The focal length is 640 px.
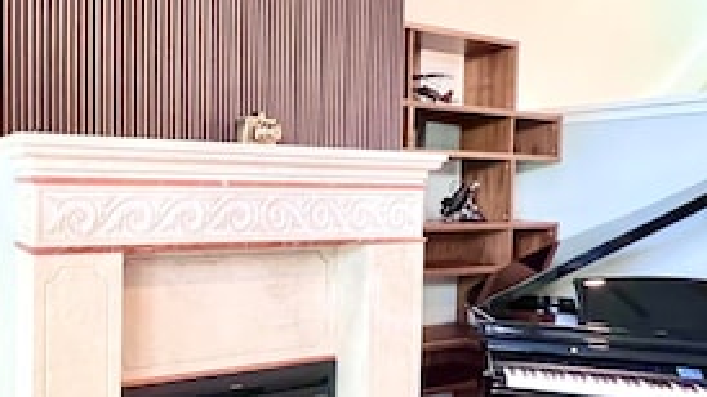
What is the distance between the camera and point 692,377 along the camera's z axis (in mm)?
2371

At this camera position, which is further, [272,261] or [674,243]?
[674,243]

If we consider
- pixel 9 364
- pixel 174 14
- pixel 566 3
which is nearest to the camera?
pixel 9 364

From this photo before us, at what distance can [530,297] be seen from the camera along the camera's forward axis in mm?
2914

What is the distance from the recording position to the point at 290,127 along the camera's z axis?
222cm

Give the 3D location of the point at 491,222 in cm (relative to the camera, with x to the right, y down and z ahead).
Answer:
(63, 12, 342)

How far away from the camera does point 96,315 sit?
1592 mm

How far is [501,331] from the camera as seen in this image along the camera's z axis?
7.92 feet

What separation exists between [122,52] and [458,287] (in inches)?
90.4

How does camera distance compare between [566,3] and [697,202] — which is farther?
[566,3]

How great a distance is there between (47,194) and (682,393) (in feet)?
6.72

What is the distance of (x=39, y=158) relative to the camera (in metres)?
1.47

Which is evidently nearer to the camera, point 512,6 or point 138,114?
point 138,114

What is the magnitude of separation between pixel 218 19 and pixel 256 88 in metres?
0.26

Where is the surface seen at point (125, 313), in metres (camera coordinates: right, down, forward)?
(-0.68, 0.34, 1.78)

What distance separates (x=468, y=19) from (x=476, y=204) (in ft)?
3.28

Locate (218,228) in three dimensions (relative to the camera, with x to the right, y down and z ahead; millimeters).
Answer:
(-405, 86, 1817)

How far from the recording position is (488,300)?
2.52m

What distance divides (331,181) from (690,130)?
6.68 ft

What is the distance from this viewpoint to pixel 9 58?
162 centimetres

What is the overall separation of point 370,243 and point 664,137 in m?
1.87

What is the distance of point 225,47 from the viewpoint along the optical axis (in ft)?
6.79

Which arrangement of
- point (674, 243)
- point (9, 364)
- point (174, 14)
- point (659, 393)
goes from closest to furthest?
point (9, 364) → point (174, 14) → point (659, 393) → point (674, 243)
